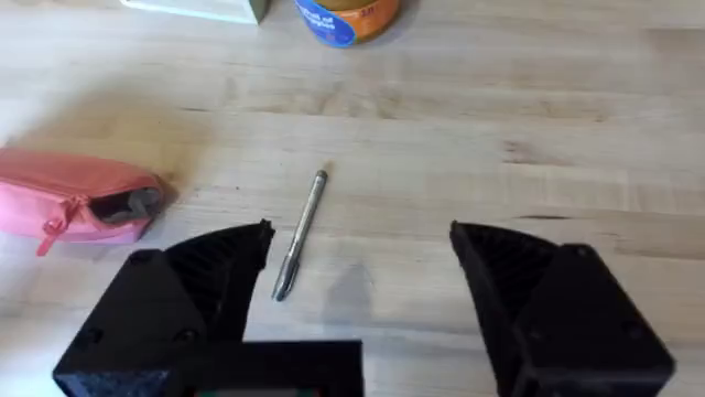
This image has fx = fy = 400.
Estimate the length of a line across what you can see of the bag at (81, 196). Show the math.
Real span ≈ 8.7 cm
Endpoints: (77, 241), (86, 156)
Apparent span = √((86 − 77)² + (241 − 156)²) = 85 px
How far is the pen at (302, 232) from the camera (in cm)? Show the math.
Real span ≈ 14.3 cm
Endpoints: (278, 302), (325, 170)
Apparent span = √((325 − 278)² + (302 − 170)²) = 140 px
Distance from the camera = focal length × real span / apparent span = 400 × 14.3 / 140 = 40.9 cm
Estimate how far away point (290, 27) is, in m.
0.50
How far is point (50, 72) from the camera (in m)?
0.49
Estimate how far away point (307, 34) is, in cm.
49.5
